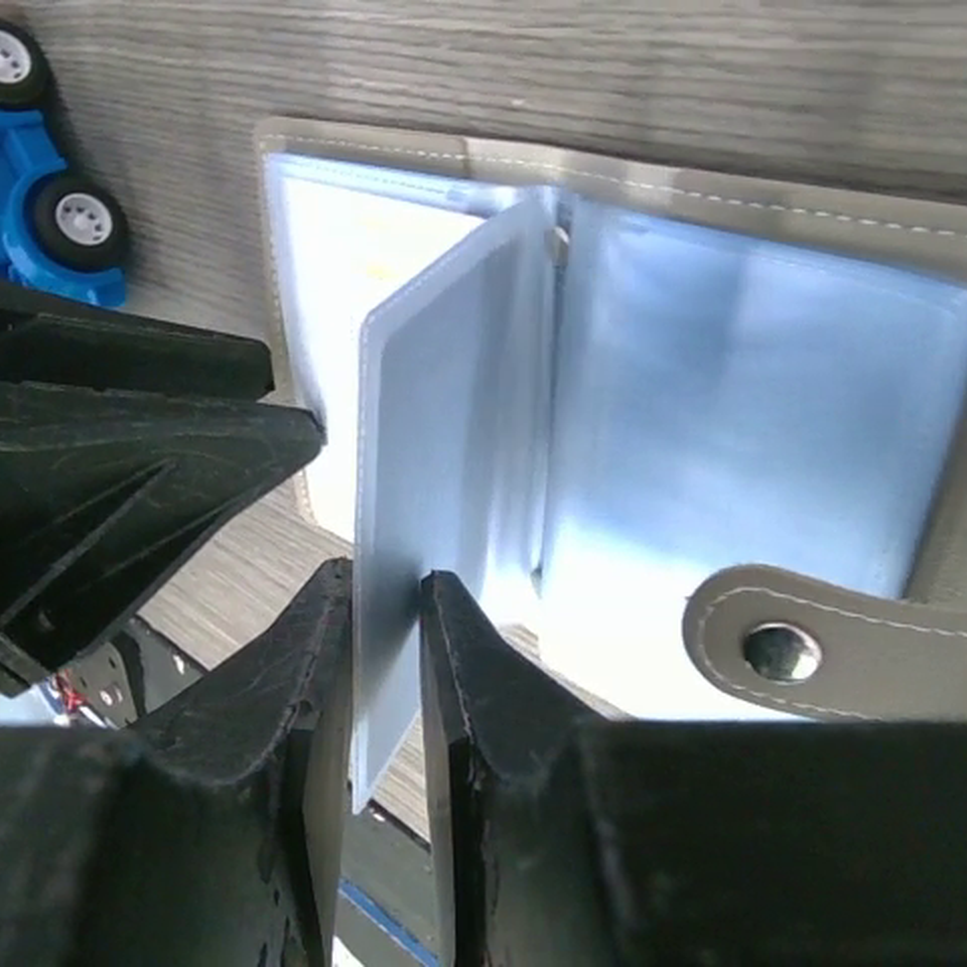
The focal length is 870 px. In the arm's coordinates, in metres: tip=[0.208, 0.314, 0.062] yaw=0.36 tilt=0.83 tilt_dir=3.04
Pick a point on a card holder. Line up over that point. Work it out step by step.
Card holder: pixel (822, 357)
Going straight down, the gripper lands at: (500, 514)
Error right in the picture ≈ 0.047 m
Error up in the picture ≈ 0.043 m
Picture right, in the arm's axes = (cos(yaw), sin(yaw)) = (cos(0.36), sin(0.36)) = (0.936, 0.352)
Picture up, in the arm's axes = (-sin(yaw), cos(yaw)) = (-0.352, 0.936)
Move = error right * picture right + error up * picture up = 0.047 * (0.936, 0.352) + 0.043 * (-0.352, 0.936) = (0.029, 0.057) m
Goal = tip + move = (0.208, 0.314) + (0.029, 0.057) = (0.237, 0.371) m
Distance to move = sqrt(0.029^2 + 0.057^2) = 0.064 m
Lined up before the move (within 0.02 m)? 0.064 >= 0.02, so no
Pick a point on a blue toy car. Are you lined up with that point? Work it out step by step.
Blue toy car: pixel (33, 222)
Going straight down, the gripper lands at: (500, 514)
Error right in the picture ≈ -0.151 m
Error up in the picture ≈ 0.031 m
Picture right, in the arm's axes = (cos(yaw), sin(yaw)) = (cos(0.36), sin(0.36)) = (0.936, 0.352)
Picture up, in the arm's axes = (-sin(yaw), cos(yaw)) = (-0.352, 0.936)
Move = error right * picture right + error up * picture up = -0.151 * (0.936, 0.352) + 0.031 * (-0.352, 0.936) = (-0.152, -0.024) m
Goal = tip + move = (0.208, 0.314) + (-0.152, -0.024) = (0.056, 0.290) m
Distance to move = sqrt((-0.152)^2 + (-0.024)^2) = 0.154 m
Lined up (within 0.02 m)? 0.154 >= 0.02, so no
